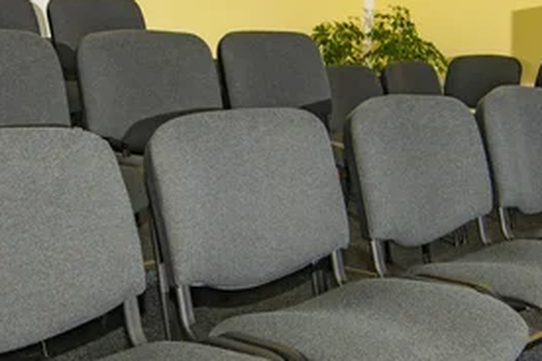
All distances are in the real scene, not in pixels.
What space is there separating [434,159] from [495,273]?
36cm

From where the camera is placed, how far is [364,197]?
2092 mm

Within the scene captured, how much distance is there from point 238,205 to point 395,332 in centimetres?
39

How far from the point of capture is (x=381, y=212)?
6.90 ft

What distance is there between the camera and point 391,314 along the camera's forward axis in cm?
174

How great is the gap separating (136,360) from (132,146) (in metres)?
1.21

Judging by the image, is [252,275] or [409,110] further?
[409,110]

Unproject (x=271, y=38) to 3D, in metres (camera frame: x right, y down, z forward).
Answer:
(0.00, -0.50, 3.22)

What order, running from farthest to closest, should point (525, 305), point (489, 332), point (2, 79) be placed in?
point (2, 79), point (525, 305), point (489, 332)

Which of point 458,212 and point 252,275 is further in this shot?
point 458,212

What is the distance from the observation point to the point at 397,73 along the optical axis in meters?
4.07

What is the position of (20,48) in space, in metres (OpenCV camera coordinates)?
(-0.68, -0.36, 2.40)

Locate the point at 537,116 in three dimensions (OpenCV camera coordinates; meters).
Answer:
(0.78, -0.19, 2.80)

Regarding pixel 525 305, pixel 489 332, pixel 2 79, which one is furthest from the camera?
pixel 2 79

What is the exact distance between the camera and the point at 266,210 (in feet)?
6.02

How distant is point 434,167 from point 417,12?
176 inches

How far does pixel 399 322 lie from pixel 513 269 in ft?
1.72

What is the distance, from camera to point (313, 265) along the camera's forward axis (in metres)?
2.13

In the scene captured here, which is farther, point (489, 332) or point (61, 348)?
point (61, 348)

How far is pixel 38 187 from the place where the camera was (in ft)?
4.76

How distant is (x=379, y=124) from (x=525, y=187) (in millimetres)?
669

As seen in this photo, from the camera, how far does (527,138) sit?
2.72m

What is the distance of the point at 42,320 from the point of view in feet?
4.67
